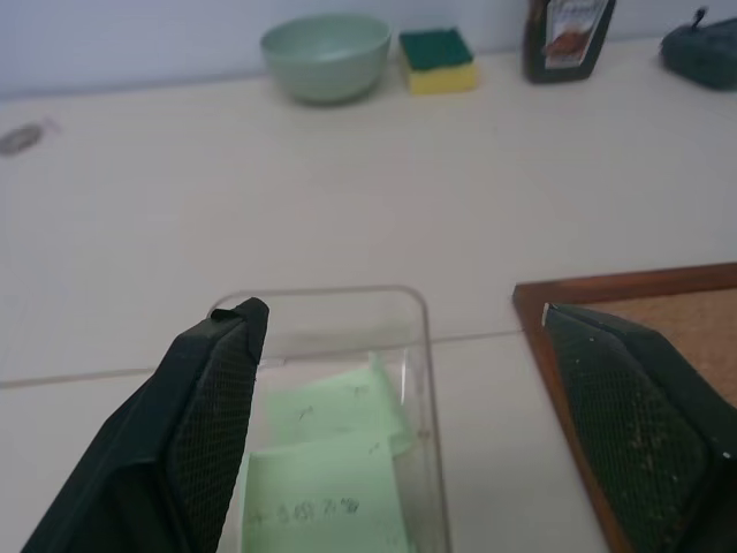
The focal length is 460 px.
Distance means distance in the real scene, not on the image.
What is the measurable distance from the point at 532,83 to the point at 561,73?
3.0 centimetres

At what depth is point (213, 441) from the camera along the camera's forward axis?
0.07 meters

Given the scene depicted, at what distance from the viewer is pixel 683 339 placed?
9.29 inches

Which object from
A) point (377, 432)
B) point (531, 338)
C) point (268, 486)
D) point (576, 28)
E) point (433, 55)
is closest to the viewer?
point (268, 486)

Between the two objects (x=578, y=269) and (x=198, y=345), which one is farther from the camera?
(x=578, y=269)

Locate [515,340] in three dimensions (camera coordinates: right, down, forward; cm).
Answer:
(8.1, 3.3, 24.9)

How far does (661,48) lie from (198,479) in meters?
0.60

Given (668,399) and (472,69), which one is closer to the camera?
(668,399)

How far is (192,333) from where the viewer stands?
8.2cm

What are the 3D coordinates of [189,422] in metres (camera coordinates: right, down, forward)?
(-0.025, 0.020, 0.063)

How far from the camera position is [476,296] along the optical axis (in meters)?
0.27

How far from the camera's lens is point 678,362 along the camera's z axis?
2.71 inches

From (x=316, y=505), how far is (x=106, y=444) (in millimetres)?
143

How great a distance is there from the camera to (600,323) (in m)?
0.08

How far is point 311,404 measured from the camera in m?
0.22

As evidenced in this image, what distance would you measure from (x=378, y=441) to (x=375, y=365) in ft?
0.14

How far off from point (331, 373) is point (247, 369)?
0.496 feet

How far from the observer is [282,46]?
1.726ft

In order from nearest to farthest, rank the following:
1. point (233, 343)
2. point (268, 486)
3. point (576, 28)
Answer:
1. point (233, 343)
2. point (268, 486)
3. point (576, 28)

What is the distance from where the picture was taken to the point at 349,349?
0.815 ft

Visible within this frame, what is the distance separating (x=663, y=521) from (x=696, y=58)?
1.784 ft

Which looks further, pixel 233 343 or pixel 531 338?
pixel 531 338

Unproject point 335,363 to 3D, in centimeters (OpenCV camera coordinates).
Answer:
(-1.7, 4.4, 24.2)
